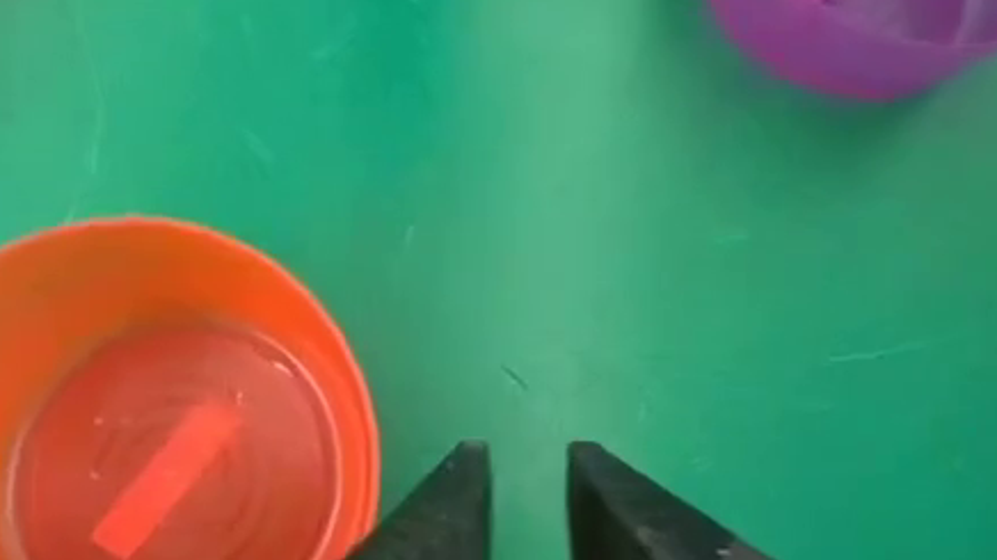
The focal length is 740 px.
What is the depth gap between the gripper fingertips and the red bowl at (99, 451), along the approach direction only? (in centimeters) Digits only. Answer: 8.0
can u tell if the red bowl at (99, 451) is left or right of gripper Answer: left
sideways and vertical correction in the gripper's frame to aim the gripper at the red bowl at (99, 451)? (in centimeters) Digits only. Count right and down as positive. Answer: (-10.8, 4.0)
